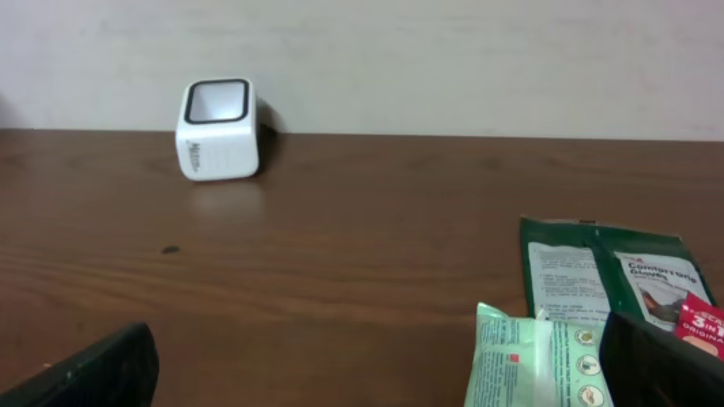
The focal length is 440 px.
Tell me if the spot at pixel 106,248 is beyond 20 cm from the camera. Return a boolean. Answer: true
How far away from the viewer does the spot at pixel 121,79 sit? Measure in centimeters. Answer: Its depth is about 61.2 cm.
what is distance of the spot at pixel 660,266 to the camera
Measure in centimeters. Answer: The depth is 34.5 cm.
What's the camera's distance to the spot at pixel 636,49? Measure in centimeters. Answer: Maybe 51.8 cm.
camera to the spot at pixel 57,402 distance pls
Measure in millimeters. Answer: I'd estimate 67 mm.
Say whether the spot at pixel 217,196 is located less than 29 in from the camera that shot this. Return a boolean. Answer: true
